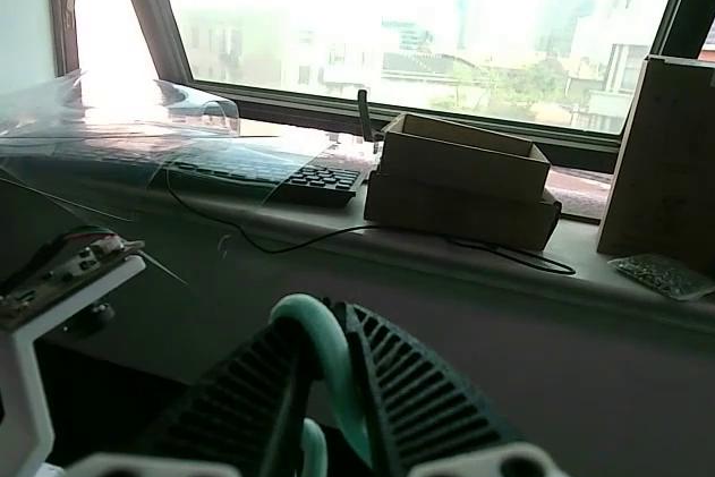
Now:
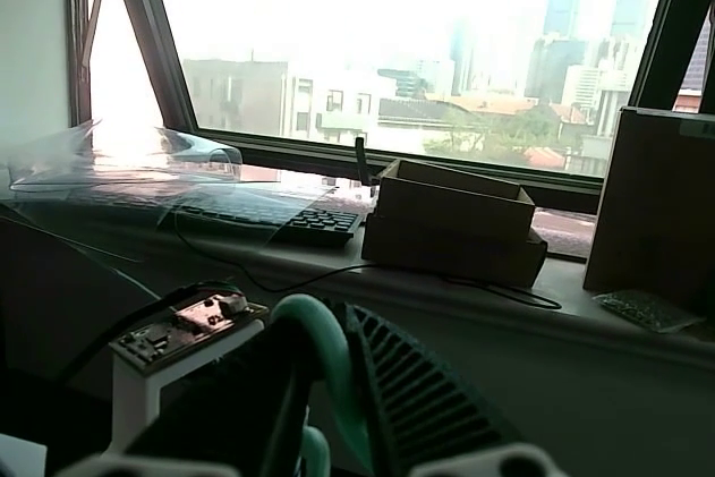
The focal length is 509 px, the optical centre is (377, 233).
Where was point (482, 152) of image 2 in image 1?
[487, 108]
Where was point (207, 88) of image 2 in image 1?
[202, 38]
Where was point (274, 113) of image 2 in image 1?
[275, 66]
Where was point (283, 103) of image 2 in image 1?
[285, 56]
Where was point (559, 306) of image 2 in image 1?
[572, 271]
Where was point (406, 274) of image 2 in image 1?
[411, 236]
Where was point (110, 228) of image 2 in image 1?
[99, 184]
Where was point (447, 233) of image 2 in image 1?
[455, 193]
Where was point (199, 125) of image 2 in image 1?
[195, 76]
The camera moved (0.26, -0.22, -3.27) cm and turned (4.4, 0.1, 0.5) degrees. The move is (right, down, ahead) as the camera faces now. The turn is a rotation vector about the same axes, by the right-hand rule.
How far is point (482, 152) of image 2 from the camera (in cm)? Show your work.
Same point in image 1: (487, 108)
Lens distortion: small
Without the rotation = (487, 108) rotated by (-4.4, -0.1, -0.5) degrees = (483, 148)
Parallax in y = 148 - 152 = -4 px, too small to triangulate
Estimated depth ≈ 101.6 cm
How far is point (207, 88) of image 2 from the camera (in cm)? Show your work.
Same point in image 1: (202, 38)
Lens distortion: small
Without the rotation = (202, 38) rotated by (-4.4, -0.1, -0.5) degrees = (204, 83)
Parallax in y = 83 - 88 = -5 px, too small to triangulate
Estimated depth ≈ 115.1 cm
